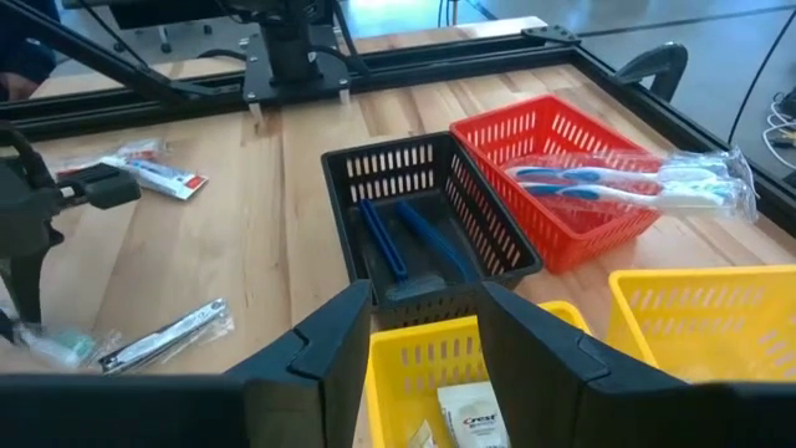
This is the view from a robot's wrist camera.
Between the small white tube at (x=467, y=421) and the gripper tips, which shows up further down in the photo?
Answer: The small white tube at (x=467, y=421)
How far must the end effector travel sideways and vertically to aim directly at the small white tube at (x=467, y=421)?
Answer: Right by 1.1 inches, down by 4.4 inches
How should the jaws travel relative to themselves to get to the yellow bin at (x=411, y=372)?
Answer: Left by 0.1 inches, down by 3.8 inches, forward by 3.2 inches
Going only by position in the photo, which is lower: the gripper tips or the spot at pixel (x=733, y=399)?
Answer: The spot at pixel (x=733, y=399)
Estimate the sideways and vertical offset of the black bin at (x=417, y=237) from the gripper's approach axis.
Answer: Right by 0.3 inches, down by 2.6 inches
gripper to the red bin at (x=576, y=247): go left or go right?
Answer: Right
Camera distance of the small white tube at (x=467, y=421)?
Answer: 8.2 inches
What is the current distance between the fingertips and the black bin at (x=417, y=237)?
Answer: 8.3 inches
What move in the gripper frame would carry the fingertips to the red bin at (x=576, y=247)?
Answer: Right by 4.1 inches, down by 1.8 inches, forward by 5.5 inches
